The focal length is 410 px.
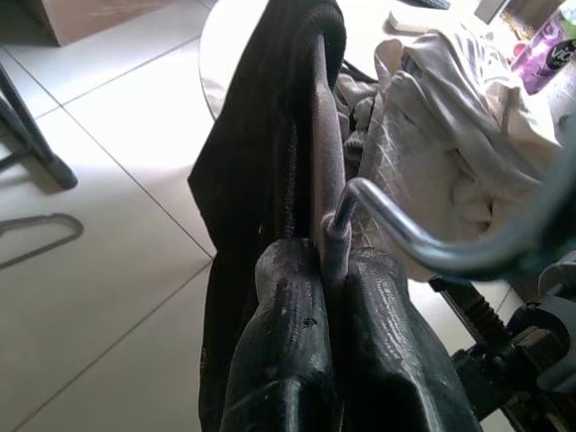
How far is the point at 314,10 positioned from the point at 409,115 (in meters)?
0.37

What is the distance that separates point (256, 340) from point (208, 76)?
0.51m

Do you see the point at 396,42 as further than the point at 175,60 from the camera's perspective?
No

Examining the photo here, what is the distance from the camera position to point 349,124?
525 millimetres

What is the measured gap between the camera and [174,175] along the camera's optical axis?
3.023ft

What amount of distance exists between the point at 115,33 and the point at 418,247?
1219mm

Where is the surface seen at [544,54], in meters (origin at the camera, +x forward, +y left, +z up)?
(0.570, -0.373, 0.235)

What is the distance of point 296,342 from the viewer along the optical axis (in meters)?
0.06

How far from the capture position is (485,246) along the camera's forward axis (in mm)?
64

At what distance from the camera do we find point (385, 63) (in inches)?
20.37

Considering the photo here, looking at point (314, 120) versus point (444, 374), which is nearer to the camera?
point (444, 374)

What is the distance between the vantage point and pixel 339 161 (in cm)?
9.9

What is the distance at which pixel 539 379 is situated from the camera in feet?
0.48

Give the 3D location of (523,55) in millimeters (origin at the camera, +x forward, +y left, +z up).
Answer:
(597, -359, 244)

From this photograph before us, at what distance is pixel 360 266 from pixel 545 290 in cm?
11.2

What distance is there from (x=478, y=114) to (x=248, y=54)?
0.35 metres

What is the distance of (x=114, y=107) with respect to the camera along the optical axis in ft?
3.15

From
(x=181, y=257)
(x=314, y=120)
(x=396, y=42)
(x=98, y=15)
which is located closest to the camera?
(x=314, y=120)

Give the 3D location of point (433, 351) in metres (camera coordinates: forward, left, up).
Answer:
(0.064, -0.024, -0.022)

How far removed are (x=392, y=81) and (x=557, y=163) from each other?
0.45m

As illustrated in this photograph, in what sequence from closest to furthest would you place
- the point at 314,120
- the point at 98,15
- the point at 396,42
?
the point at 314,120, the point at 396,42, the point at 98,15

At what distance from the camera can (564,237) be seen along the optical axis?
55 millimetres

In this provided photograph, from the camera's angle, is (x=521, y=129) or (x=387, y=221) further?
(x=521, y=129)
